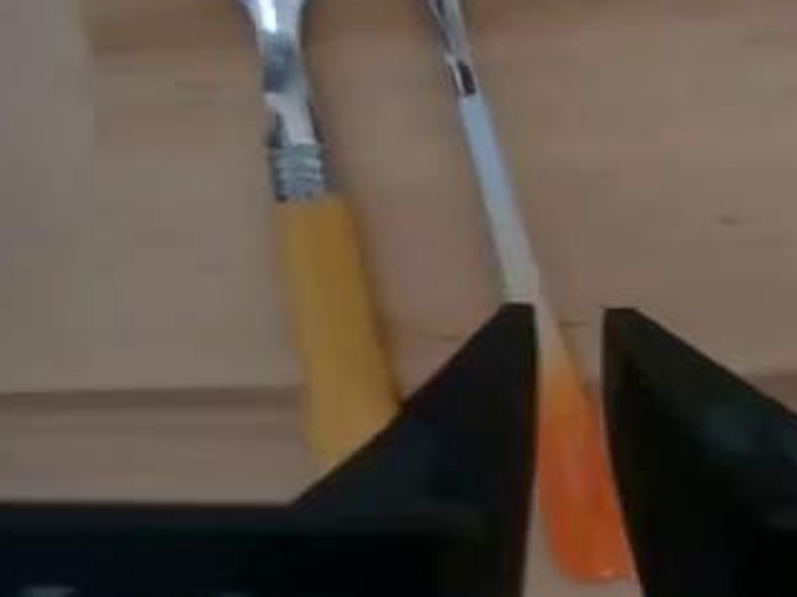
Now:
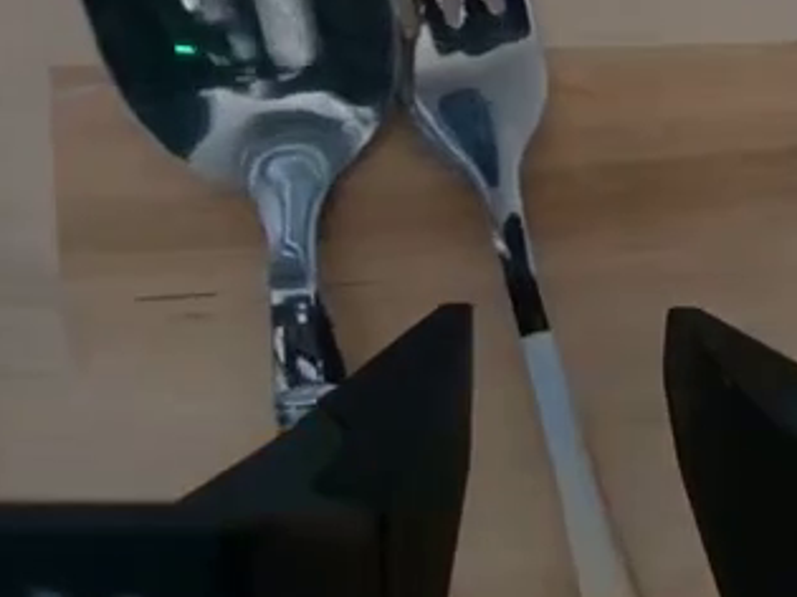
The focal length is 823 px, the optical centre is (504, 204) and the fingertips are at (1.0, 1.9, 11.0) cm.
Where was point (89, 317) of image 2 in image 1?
[115, 105]
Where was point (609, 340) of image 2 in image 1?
[534, 111]
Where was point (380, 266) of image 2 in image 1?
[349, 55]
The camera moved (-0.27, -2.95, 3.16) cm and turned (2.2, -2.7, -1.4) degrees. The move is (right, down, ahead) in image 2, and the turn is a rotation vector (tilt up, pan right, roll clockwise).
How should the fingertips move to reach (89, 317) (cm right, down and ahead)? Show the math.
Same point in image 1: (115, 105)
Lens distortion: small
Corrected for the turn = (115, 105) rotated by (-2.2, 2.7, 1.4) degrees = (165, 130)
Parallax in y = 130 − 317 = -187 px
Pixels from centre = 130 − 204 = -74 px
Depth = (focal length × move down − pixels from centre × move ahead) ÷ parallax = (823 × (-2.95) − (-74) × 3.16) ÷ (-187) = (-2427.85 − (-233.84)) ÷ (-187) = -2194.01 ÷ (-187) = 11.7 cm
Right of the camera = (x − centre x) × depth ÷ focal length = (89 − 504) × 11.7 ÷ 823 = -5.9 cm
Down from the camera = (y − centre y) × depth ÷ focal length = (317 − 204) × 11.7 ÷ 823 = 1.6 cm
From the fingertips = (right, down, depth) − fingertips = (-5.9, 1.6, 11.7) − (1.0, 1.9, 11.0) = (-6.9, -0.3, 0.7) cm
Would the fingertips close on that exact spot? no
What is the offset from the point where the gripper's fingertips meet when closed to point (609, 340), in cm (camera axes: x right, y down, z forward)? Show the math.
Same point in image 1: (534, 111)
Lens distortion: small
Corrected for the turn = (534, 111) rotated by (-2.2, 2.7, 1.4) degrees = (575, 144)
Parallax in y = 144 − 340 = -196 px
Pixels from centre = 144 − 204 = -60 px
Depth = (focal length × move down − pixels from centre × move ahead) ÷ parallax = (823 × (-2.95) − (-60) × 3.16) ÷ (-196) = (-2427.85 − (-189.6)) ÷ (-196) = -2238.25 ÷ (-196) = 11.4 cm
Right of the camera = (x − centre x) × depth ÷ focal length = (609 − 504) × 11.4 ÷ 823 = 1.5 cm
Down from the camera = (y − centre y) × depth ÷ focal length = (340 − 204) × 11.4 ÷ 823 = 1.9 cm
From the fingertips = (right, down, depth) − fingertips = (1.5, 1.9, 11.4) − (1.0, 1.9, 11.0) = (0.5, 0.0, 0.4) cm
Would the fingertips close on that exact spot? yes
